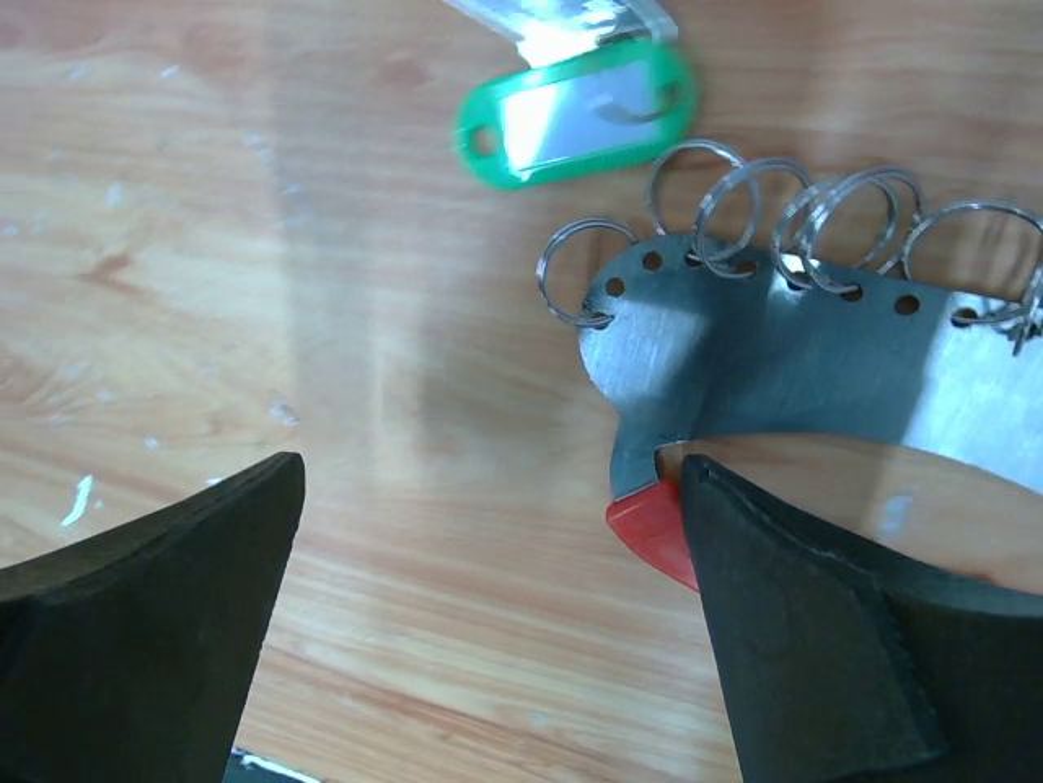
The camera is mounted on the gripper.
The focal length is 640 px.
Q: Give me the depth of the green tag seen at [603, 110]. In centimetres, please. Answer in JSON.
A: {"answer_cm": 12.1}
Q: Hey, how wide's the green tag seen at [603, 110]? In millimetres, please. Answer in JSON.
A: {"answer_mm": 21}
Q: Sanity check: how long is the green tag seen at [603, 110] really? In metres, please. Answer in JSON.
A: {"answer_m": 0.049}
